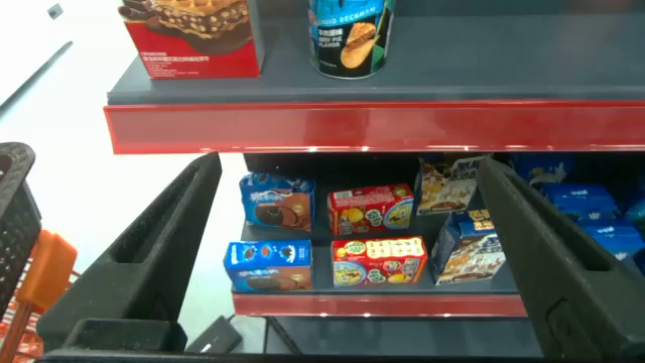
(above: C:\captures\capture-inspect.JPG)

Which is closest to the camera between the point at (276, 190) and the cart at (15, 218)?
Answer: cart at (15, 218)
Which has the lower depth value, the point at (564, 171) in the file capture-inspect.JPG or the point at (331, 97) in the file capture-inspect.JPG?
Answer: point at (331, 97) in the file capture-inspect.JPG
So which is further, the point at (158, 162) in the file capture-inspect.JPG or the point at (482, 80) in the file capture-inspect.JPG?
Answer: point at (158, 162) in the file capture-inspect.JPG
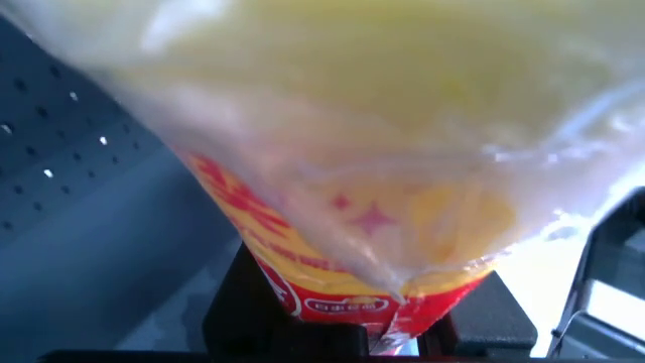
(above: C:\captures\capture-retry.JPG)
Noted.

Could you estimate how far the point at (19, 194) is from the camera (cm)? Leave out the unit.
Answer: 27.0
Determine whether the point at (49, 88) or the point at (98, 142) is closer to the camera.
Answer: point at (49, 88)
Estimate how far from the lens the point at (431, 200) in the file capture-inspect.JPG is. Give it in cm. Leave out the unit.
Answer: 64.3
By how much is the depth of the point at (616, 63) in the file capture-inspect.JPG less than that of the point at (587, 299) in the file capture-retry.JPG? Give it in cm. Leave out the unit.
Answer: 7.5
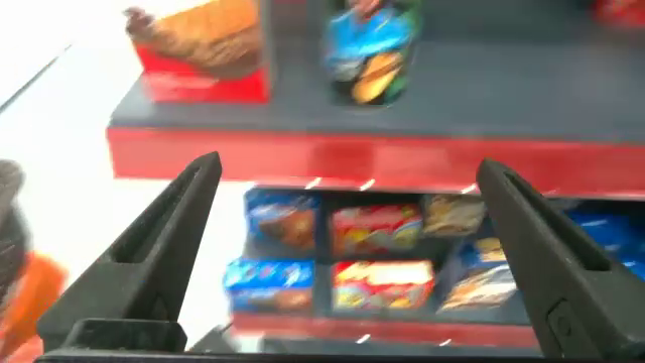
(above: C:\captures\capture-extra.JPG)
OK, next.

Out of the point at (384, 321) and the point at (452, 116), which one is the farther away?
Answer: point at (384, 321)
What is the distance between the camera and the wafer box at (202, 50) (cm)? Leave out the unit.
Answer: 22.9
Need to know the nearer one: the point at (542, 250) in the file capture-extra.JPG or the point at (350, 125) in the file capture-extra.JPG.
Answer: point at (542, 250) in the file capture-extra.JPG
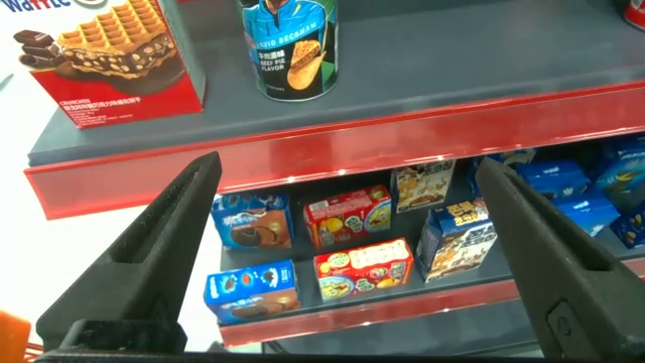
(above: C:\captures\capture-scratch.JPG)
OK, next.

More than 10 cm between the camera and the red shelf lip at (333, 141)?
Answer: yes
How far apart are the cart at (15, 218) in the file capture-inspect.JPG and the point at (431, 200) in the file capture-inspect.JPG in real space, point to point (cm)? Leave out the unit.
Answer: 60.4
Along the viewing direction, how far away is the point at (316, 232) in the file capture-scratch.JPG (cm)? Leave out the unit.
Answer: 59.5
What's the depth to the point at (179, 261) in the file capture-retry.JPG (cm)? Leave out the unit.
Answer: 27.9
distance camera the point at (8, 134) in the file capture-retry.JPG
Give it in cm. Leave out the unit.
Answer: 24.8
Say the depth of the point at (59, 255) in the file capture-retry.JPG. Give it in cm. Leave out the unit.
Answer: 27.4
